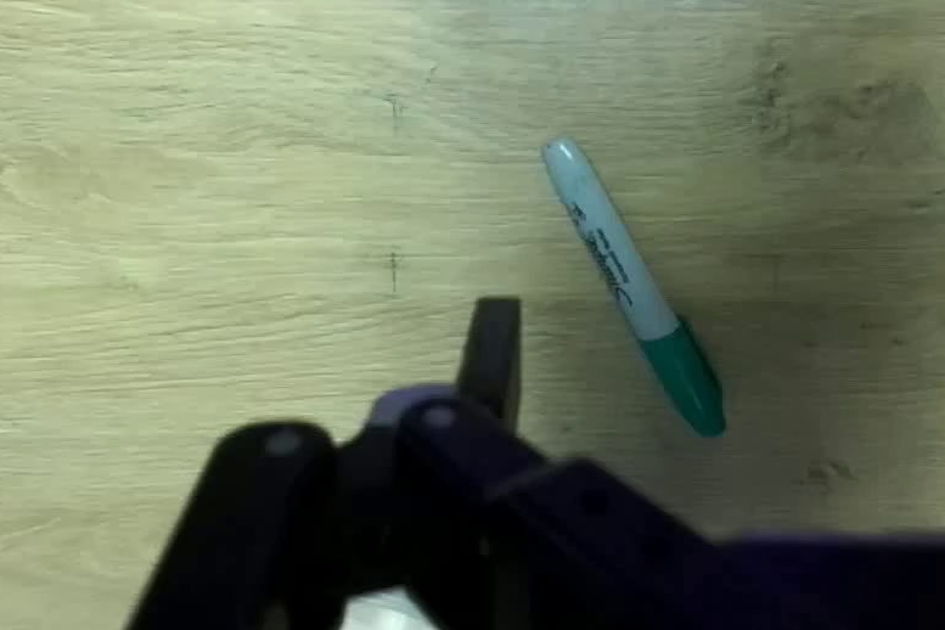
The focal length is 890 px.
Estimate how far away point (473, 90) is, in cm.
33.9
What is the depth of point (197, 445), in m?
0.391
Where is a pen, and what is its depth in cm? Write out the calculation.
Position in the image: (661, 333)
Endpoints: (553, 140), (719, 433)
Size in pixels = √((719 - 553)² + (433 - 140)²) = 337 px
True size ≈ 14.0 cm
Distance = focal length · true size / size in pixels = 890 · 14.0 / 337 = 37.0 cm
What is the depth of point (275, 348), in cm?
37.5
